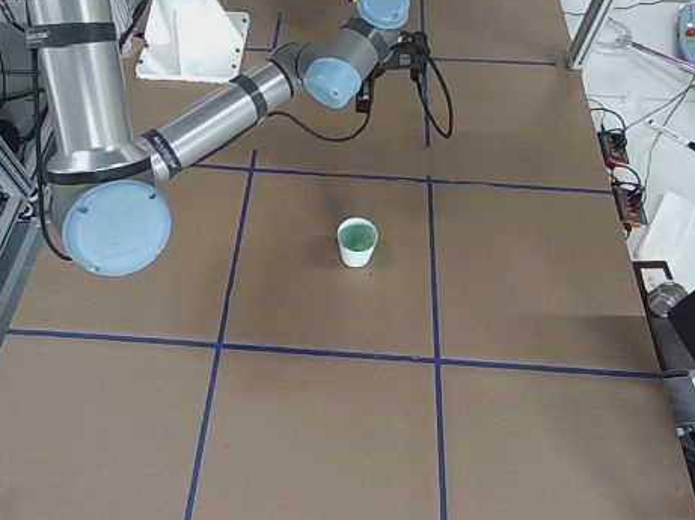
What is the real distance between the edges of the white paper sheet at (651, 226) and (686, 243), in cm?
8.4
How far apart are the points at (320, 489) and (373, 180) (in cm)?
61.9
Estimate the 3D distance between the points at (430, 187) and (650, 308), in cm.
48.6
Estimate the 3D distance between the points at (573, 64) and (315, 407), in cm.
105.3
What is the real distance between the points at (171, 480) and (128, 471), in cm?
7.2
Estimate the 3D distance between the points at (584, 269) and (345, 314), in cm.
48.8
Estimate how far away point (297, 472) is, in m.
0.905
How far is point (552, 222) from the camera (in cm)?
117.9
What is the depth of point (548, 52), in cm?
147.8
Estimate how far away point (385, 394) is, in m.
0.975
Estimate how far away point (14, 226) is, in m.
2.011
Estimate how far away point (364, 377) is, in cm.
99.0
